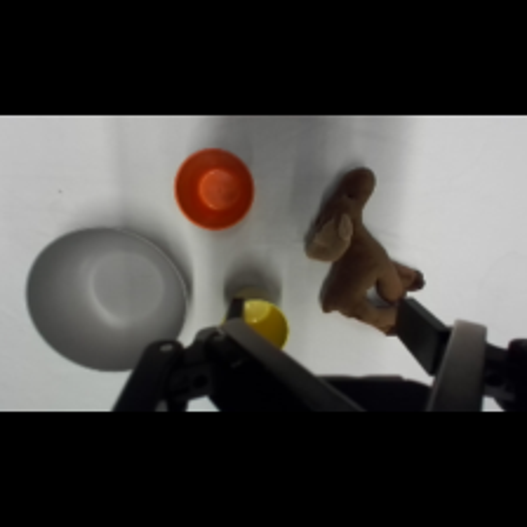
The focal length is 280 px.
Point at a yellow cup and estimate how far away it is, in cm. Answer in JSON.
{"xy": [264, 321], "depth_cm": 38.9}
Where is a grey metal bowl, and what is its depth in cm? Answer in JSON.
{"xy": [107, 297], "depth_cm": 38.0}
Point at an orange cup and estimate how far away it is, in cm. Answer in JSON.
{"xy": [215, 189], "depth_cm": 35.9}
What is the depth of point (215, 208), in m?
0.364
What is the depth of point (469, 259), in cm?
41.4
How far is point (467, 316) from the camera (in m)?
0.436
